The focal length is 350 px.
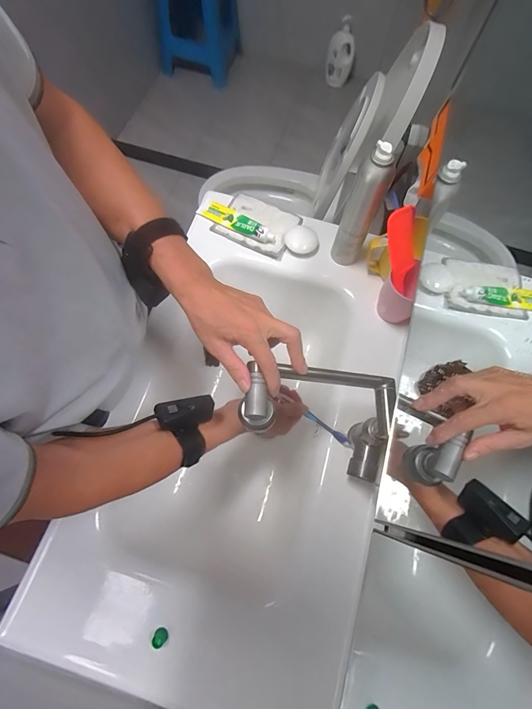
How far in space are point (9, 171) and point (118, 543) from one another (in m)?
0.48

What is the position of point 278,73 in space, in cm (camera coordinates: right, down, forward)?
(6.3, -145.2, 182.0)

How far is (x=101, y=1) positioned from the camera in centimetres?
157.5

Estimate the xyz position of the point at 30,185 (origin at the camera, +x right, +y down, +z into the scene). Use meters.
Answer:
(-0.177, -0.127, 0.265)

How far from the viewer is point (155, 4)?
1633 millimetres

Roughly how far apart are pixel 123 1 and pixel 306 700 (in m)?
2.45

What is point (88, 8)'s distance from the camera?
1.57 metres

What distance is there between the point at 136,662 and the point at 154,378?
38.6 centimetres

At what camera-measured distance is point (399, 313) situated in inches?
25.01

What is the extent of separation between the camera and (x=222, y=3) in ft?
5.56

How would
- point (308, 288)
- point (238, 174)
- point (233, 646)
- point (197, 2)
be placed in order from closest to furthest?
point (233, 646) → point (308, 288) → point (238, 174) → point (197, 2)

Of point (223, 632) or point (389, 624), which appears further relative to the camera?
point (389, 624)

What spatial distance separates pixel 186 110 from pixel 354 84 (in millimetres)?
836

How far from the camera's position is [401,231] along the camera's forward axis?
0.52 metres

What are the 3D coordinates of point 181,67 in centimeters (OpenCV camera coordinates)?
(-42.7, -145.8, 178.9)

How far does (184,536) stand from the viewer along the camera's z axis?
1.813ft

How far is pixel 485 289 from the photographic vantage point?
0.65 m

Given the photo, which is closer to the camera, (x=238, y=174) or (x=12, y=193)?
(x=12, y=193)

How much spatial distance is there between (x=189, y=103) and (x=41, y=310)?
1961mm

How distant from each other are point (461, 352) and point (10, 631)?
2.652ft

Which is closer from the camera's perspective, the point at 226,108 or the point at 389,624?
the point at 389,624

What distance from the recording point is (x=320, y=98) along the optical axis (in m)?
1.76

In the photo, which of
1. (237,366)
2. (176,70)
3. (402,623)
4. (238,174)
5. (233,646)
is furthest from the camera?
(176,70)
